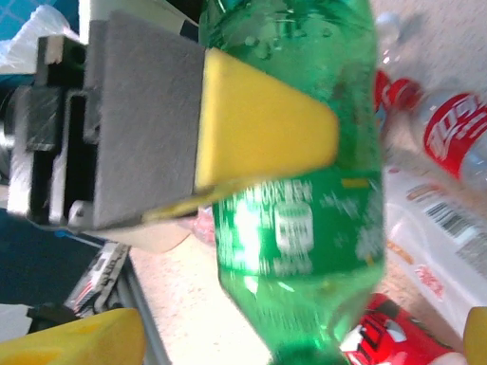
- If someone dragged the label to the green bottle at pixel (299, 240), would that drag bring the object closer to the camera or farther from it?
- Closer
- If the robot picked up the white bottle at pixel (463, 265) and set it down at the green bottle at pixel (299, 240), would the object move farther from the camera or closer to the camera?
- Closer
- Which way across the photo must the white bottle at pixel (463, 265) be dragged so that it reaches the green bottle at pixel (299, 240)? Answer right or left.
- Left
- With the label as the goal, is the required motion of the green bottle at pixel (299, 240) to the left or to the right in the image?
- Right
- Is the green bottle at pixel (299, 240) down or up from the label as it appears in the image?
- Down
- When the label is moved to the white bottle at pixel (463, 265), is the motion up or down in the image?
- Down
